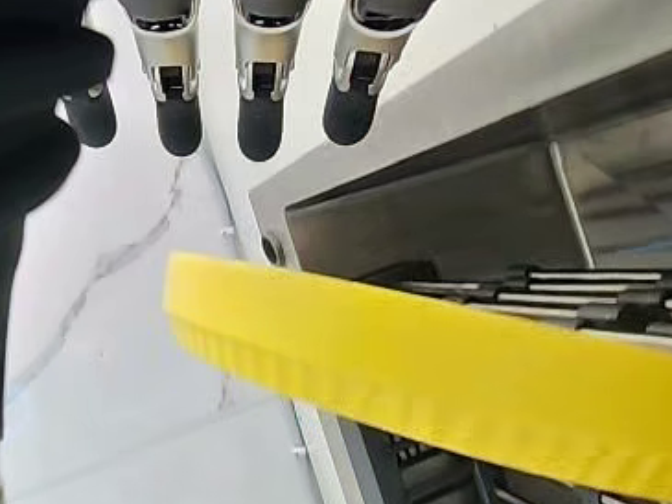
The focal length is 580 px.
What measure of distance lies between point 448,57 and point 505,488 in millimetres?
257

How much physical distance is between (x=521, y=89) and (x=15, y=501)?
45.3cm

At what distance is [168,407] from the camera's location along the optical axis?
46.4cm

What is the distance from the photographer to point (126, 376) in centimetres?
45.0

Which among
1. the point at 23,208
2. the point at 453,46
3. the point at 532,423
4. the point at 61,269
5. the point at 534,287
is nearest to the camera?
the point at 23,208

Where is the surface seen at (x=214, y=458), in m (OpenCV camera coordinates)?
(-0.101, 0.174, 0.480)

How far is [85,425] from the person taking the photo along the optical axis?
0.438 metres

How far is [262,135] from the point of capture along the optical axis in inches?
6.93

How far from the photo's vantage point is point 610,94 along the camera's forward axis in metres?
0.174

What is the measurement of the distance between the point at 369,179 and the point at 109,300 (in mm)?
252

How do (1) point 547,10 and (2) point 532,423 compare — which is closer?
(2) point 532,423

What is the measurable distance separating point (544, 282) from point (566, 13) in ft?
0.366

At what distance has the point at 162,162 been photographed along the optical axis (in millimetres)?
462

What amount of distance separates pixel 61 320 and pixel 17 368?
0.162 ft

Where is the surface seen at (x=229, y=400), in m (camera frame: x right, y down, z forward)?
(-0.090, 0.126, 0.485)

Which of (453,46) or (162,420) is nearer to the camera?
(453,46)

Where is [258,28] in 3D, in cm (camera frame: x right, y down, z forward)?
(-1.8, -5.2, 13.1)

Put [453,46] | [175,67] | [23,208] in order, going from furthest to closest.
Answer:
[453,46] > [175,67] > [23,208]

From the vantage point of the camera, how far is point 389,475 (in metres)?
0.349

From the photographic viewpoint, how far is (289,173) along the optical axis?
0.388m

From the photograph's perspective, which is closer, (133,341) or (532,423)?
(532,423)

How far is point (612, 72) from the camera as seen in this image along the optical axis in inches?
6.19

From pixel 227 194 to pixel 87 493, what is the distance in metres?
0.269
